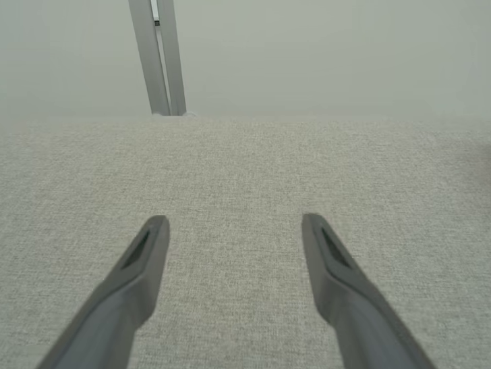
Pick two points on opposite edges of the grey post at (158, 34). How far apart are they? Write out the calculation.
True size ~ 7.8 cm
Endpoints: (135, 37), (176, 32)
Apparent size = sqrt((176 - 135)**2 + (37 - 32)**2) = 41 px
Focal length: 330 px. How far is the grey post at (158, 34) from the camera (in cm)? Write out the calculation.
Depth = focal length * true size / apparent size = 330 * 7.8 / 41 = 62.8 cm
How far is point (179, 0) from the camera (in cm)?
57.4
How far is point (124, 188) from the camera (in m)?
0.261
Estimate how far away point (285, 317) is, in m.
0.168
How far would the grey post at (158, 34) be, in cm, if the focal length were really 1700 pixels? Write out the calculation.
Depth = focal length * true size / apparent size = 1700 * 7.8 / 41 = 323.4 cm
